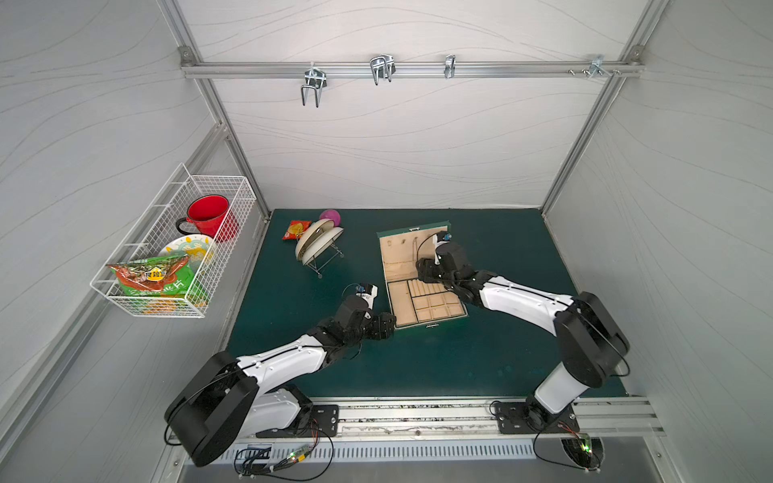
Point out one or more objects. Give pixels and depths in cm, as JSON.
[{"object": "cream plate front", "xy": [331, 236], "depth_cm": 91.7}, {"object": "pink ball", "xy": [332, 214], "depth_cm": 114.5}, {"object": "white wire basket", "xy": [210, 213], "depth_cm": 67.3}, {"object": "right base cable", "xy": [494, 412], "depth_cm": 76.8}, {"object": "left base cable bundle", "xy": [249, 463], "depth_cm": 69.5}, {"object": "wire plate rack", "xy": [333, 250], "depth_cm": 107.8}]
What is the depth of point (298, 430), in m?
0.66
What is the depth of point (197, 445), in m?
0.40
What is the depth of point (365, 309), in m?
0.68
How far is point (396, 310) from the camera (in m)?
0.90
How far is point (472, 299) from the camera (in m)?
0.66
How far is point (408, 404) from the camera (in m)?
0.79
